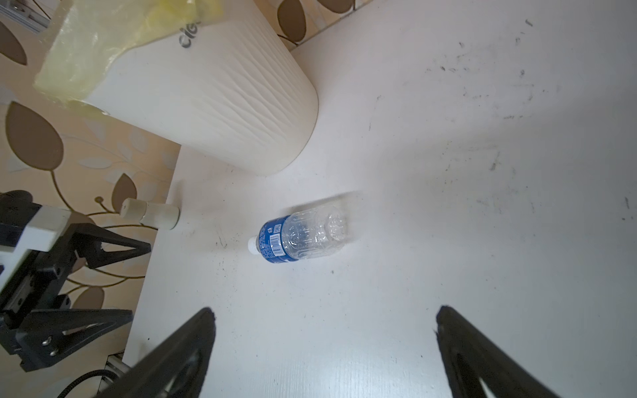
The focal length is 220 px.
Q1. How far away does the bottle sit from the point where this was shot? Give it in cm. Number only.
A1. 30.5

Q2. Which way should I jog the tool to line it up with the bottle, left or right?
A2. left

